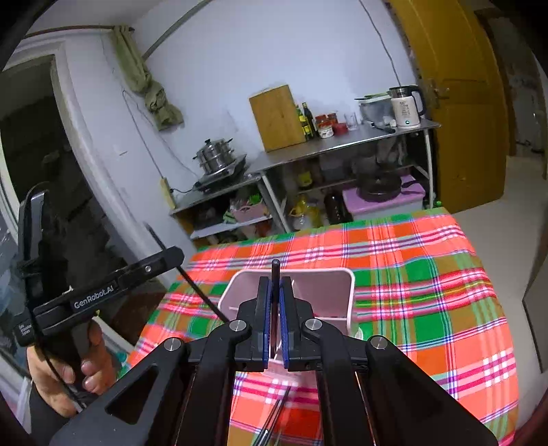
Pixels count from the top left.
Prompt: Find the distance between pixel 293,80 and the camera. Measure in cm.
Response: Pixel 293,80 sits about 119.3 cm away.

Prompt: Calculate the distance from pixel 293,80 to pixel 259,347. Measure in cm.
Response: About 156.8 cm, straight-line.

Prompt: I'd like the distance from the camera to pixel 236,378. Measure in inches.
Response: Estimated at 10.6 in.

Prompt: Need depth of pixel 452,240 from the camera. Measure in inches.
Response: I'd say 11.7 in.

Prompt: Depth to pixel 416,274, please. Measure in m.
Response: Pixel 416,274 sits about 0.285 m away.

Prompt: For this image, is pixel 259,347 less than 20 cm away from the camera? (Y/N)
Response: Y.

